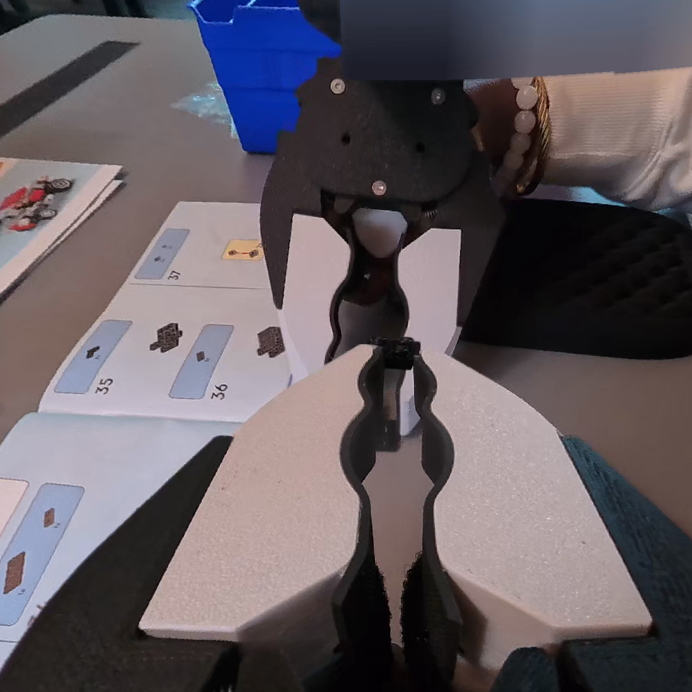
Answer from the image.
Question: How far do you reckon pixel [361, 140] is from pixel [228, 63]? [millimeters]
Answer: 231 mm

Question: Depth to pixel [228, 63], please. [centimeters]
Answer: 39 cm

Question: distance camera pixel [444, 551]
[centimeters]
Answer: 7 cm

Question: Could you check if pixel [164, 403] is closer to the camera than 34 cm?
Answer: yes

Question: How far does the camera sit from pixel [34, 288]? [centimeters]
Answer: 34 cm

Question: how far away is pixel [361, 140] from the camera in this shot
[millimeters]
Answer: 213 mm

